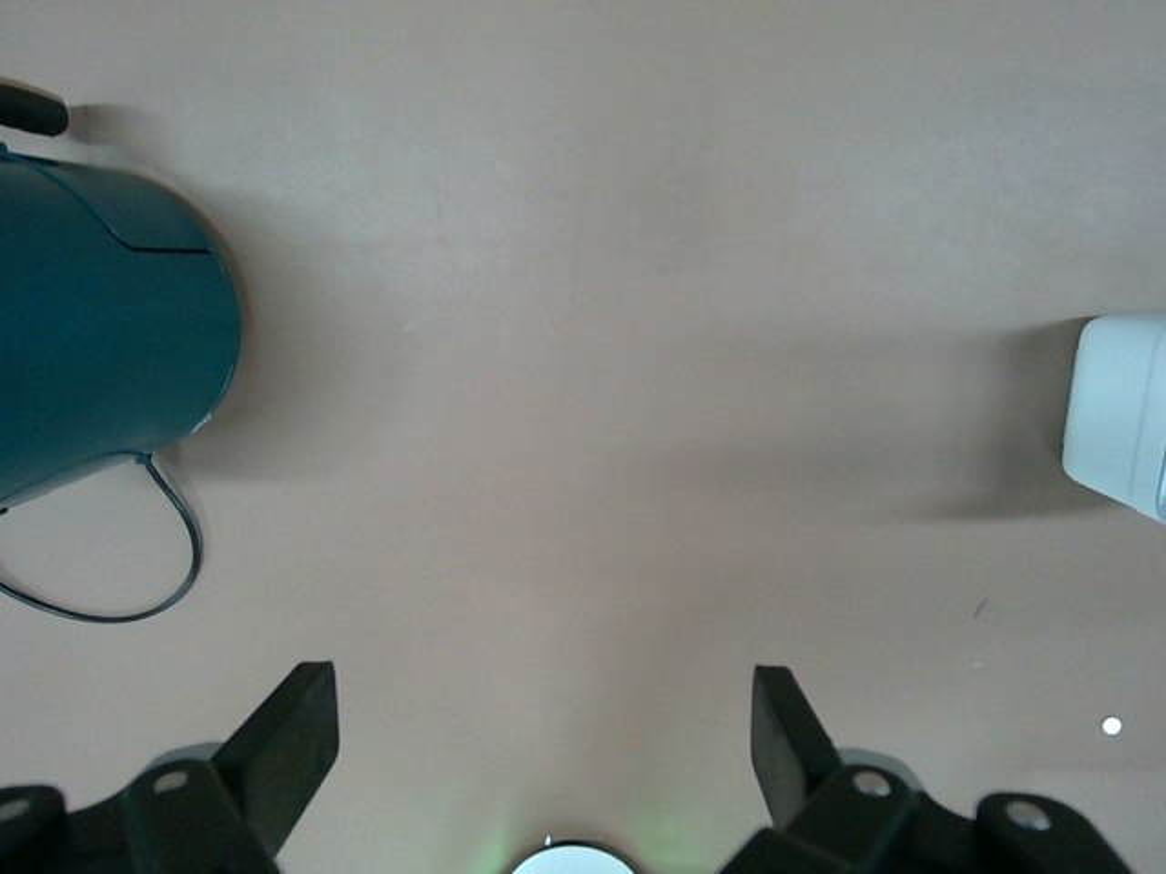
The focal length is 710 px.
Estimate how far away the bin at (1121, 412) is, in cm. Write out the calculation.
Actual size ≈ 14.2 cm
Edges: (1114, 317), (1114, 499)
Apparent size = 499 - 317 = 182 px
Distance = focal length · actual size / apparent size = 710 · 14.2 / 182 = 55.4 cm
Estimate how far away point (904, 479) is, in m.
0.615
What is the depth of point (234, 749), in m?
0.117
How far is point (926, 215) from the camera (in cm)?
56.1
